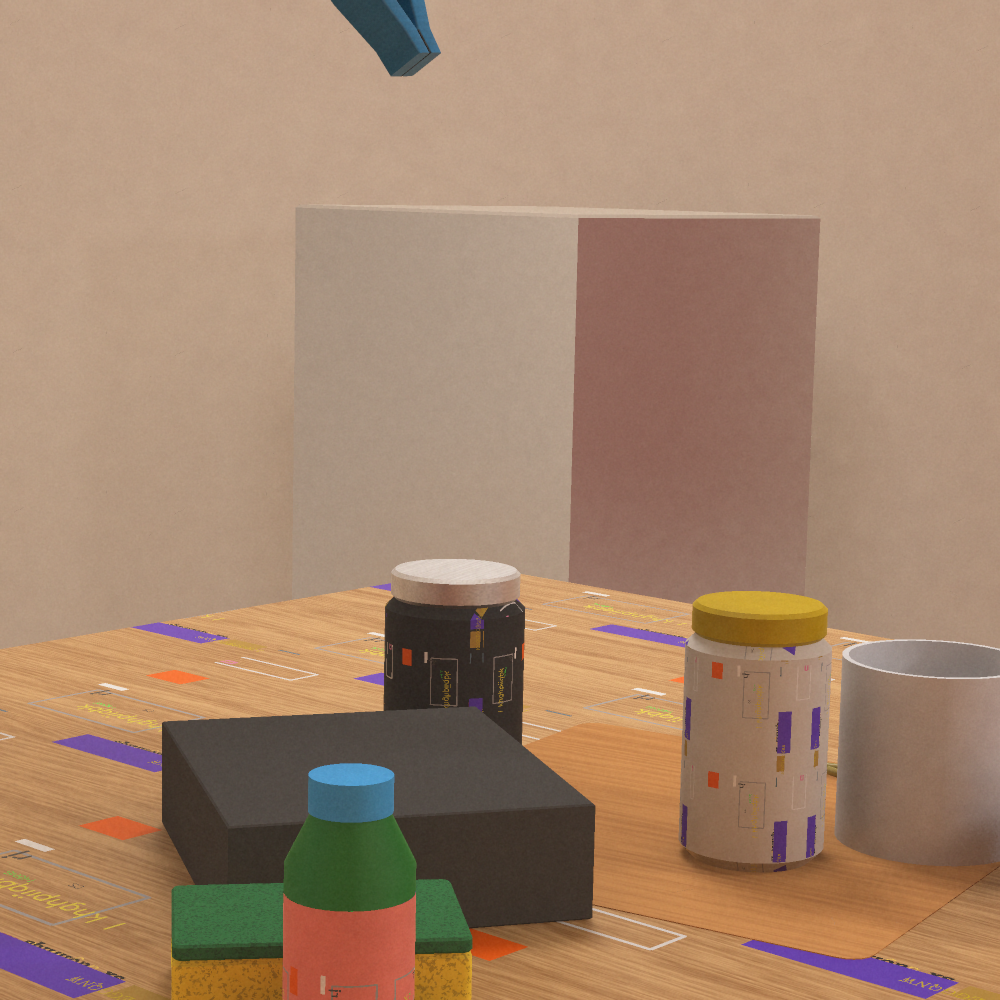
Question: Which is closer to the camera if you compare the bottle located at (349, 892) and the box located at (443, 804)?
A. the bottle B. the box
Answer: A.

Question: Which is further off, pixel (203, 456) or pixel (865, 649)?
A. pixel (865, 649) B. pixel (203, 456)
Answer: B.

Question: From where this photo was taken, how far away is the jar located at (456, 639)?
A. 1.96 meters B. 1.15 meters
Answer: B.

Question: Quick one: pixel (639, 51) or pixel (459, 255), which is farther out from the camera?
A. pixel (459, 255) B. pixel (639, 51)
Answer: B.

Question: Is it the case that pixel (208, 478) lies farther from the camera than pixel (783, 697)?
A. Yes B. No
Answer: A.

